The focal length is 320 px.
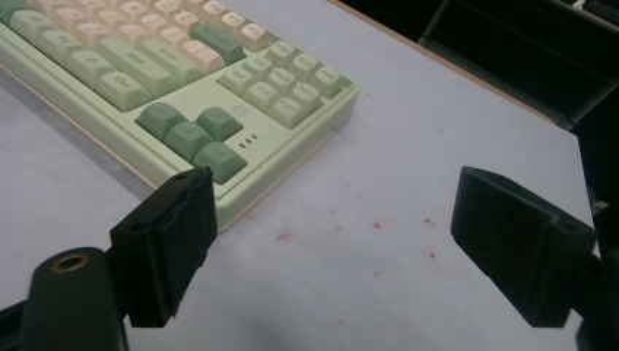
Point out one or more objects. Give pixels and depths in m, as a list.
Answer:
- pale green mechanical keyboard (307, 138): 0.188 m

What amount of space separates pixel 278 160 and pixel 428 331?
0.371 feet

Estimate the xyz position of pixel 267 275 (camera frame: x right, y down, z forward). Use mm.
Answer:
(-19, 46, 147)

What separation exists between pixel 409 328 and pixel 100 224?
0.492 ft

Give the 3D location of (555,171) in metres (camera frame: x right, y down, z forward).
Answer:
(0.250, -0.003, 0.319)

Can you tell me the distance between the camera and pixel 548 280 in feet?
0.22

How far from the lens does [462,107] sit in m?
0.35

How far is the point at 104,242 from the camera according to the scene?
0.13 meters

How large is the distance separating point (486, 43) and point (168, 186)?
1719mm

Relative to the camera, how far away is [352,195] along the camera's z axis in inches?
7.92

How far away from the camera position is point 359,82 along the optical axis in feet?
1.02

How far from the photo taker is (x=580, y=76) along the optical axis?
1316mm

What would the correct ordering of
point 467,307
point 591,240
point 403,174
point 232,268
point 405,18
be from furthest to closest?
point 405,18 → point 403,174 → point 467,307 → point 232,268 → point 591,240

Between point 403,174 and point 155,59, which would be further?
point 403,174

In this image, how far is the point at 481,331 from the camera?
163mm

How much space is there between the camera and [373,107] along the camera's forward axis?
0.935ft

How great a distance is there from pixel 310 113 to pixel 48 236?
143mm

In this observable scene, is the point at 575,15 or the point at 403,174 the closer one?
the point at 403,174
